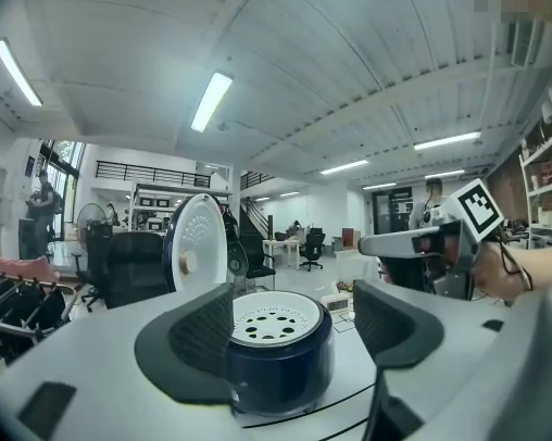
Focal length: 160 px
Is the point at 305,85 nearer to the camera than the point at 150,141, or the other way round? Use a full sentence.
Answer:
Between the point at 150,141 and the point at 305,85, the one closer to the camera is the point at 305,85.
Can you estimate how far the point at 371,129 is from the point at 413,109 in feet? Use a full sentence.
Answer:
From the point at 413,109 to the point at 371,129 it is 2.8 ft.
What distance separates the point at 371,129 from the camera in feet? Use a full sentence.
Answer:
The point at 371,129 appears at a camera distance of 8.0 ft.
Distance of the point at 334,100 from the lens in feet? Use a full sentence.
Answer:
The z-distance from the camera to the point at 334,100 is 6.0 ft.
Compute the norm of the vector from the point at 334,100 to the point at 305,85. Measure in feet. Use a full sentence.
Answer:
The real-world distance between the point at 334,100 and the point at 305,85 is approximately 1.6 ft.
